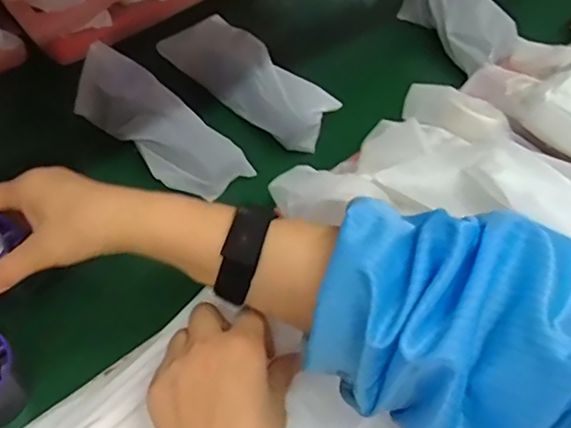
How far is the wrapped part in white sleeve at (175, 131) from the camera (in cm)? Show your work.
Edges: (94, 45), (255, 176)
Actual size ≈ 20.2 cm
Apparent size = sqrt((255 - 94)^2 + (176 - 45)^2) = 208 px
Focal length ≈ 560 px
Distance from the camera = focal length * actual size / apparent size = 560 * 20.2 / 208 = 54.4 cm
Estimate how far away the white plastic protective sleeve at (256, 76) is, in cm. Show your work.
Edges: (170, 36), (315, 149)
Actual size ≈ 19.8 cm
Apparent size = sqrt((315 - 170)^2 + (149 - 36)^2) = 184 px
Distance from the camera = focal length * actual size / apparent size = 560 * 19.8 / 184 = 60.3 cm
